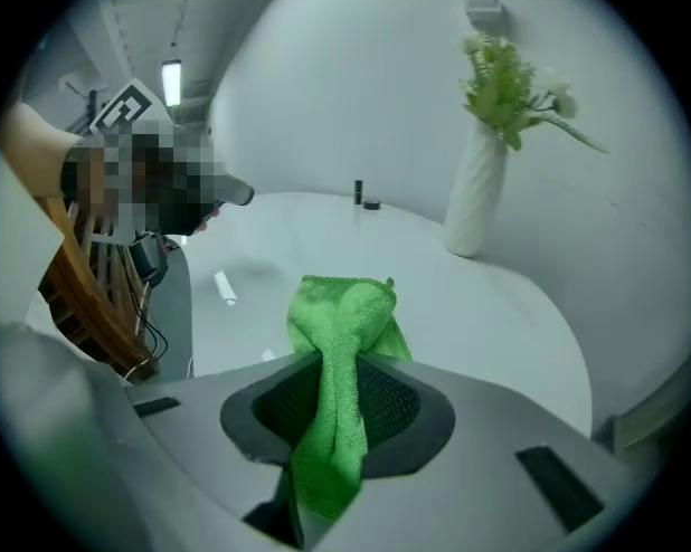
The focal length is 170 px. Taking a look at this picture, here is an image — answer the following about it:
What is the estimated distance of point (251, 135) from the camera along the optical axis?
94.9 cm

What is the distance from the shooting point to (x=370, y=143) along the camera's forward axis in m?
0.46

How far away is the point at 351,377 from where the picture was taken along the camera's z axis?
97 mm

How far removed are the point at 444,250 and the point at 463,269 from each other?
55 millimetres

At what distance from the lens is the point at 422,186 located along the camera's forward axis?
16.28 inches

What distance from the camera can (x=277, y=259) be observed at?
259mm

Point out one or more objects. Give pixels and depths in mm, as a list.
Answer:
- cloth [340,323]: 109 mm

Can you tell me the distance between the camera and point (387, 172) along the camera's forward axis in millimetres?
467

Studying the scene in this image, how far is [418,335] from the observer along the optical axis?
14.5cm

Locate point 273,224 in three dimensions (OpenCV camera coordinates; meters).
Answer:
(-0.179, -0.130, 0.392)

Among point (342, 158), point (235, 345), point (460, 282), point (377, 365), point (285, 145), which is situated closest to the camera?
point (377, 365)

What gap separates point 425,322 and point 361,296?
85 mm

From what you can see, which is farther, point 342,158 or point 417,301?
point 342,158

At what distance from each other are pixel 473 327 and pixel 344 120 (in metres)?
0.69

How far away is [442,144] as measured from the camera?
32.5 centimetres

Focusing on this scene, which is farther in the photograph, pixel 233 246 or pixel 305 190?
pixel 305 190

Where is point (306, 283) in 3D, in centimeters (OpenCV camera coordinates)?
(-3.1, 0.6, 13.4)

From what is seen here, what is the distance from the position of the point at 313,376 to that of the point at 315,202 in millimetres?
549
